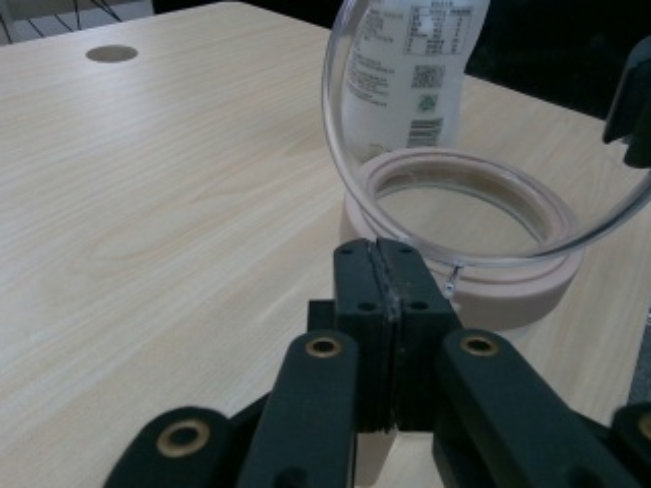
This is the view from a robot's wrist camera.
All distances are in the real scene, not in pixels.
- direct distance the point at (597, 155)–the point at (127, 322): 38.2 centimeters
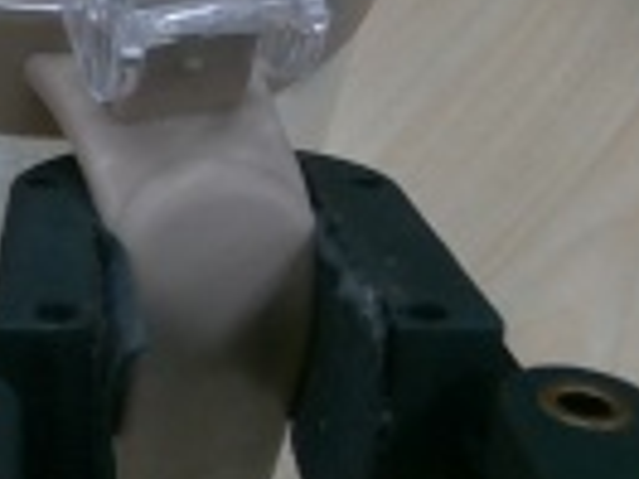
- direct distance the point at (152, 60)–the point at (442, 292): 2.9 centimeters
